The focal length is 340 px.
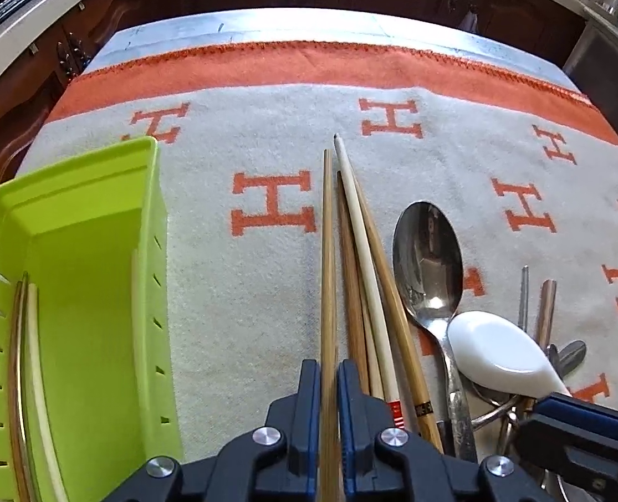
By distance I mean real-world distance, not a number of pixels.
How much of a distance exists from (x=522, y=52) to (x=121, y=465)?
0.638 metres

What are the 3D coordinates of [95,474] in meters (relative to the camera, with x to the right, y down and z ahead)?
(-0.103, 0.100, 0.110)

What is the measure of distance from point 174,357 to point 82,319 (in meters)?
0.058

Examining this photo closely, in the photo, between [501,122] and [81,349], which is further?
[501,122]

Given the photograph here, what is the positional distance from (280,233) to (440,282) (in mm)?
86

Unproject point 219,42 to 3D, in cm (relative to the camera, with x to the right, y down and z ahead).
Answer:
(-9.2, -21.6, 29.5)

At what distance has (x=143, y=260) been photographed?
0.388 ft

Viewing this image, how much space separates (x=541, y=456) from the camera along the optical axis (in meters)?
0.083

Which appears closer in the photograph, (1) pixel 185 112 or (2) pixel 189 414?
(2) pixel 189 414

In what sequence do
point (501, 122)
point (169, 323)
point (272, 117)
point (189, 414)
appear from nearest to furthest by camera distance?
point (189, 414) < point (169, 323) < point (272, 117) < point (501, 122)

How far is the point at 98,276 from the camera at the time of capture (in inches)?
6.29

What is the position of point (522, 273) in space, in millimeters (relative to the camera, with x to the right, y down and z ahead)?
(130, 11, 178)

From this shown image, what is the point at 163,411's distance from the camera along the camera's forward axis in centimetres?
11.1

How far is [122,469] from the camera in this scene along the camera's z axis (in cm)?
11.4

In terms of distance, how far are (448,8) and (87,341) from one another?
93.7 cm

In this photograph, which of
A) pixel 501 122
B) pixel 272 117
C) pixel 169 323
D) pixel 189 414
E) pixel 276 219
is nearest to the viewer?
pixel 189 414

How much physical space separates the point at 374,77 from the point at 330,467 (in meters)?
0.285

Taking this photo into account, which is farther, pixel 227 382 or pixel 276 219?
pixel 276 219

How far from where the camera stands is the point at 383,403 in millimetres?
93

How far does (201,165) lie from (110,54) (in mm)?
263

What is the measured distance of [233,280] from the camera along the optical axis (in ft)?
0.544

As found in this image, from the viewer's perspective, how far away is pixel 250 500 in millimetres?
56

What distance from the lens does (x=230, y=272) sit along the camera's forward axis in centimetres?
16.8
